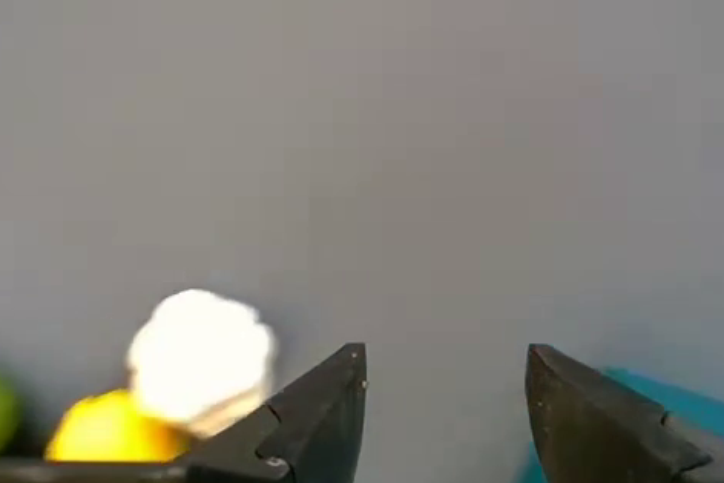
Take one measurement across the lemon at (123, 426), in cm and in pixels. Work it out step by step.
Real size ~ 4.6 cm
Opposite edges: (59, 426), (175, 426)
Size in pixels = 175 - 59 = 116 px
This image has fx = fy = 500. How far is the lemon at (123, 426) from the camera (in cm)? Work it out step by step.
Distance = focal length * real size / size in pixels = 500 * 4.6 / 116 = 19.8 cm
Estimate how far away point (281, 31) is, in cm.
19.1
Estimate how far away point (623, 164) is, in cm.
21.7
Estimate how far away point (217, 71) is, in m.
0.19
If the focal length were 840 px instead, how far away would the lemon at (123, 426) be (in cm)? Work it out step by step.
Distance = focal length * real size / size in pixels = 840 * 4.6 / 116 = 33.3 cm
